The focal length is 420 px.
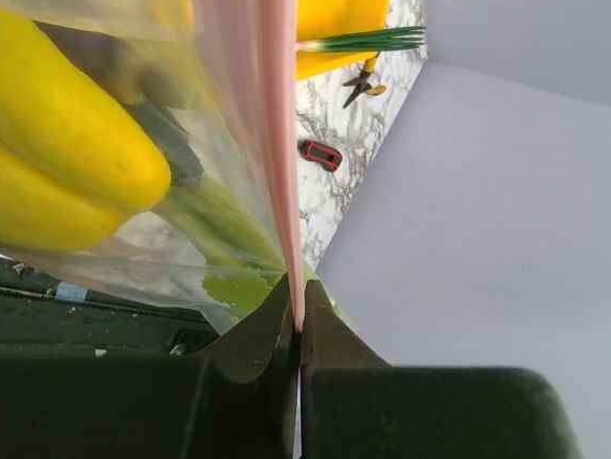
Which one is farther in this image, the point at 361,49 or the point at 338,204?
the point at 338,204

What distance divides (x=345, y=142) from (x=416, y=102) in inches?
12.37

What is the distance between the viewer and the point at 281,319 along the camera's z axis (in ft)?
0.330

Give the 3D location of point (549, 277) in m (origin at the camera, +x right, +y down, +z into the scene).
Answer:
(0.480, 0.095, 0.807)

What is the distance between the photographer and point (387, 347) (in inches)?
34.51

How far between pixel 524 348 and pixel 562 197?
319 millimetres

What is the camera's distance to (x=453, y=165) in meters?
0.939

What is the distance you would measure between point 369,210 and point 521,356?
17.02 inches

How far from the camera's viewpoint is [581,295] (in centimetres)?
77.6

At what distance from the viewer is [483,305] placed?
32.84 inches

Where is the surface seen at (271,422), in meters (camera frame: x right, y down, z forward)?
(-0.005, 0.030, 0.064)

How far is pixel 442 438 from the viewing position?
0.098 feet

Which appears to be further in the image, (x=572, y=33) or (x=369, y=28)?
(x=572, y=33)

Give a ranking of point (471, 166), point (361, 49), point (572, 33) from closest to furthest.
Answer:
point (361, 49)
point (572, 33)
point (471, 166)

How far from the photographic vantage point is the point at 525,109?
0.920 m

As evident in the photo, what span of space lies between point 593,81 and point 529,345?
54.0cm

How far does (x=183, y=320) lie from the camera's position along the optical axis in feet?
1.954
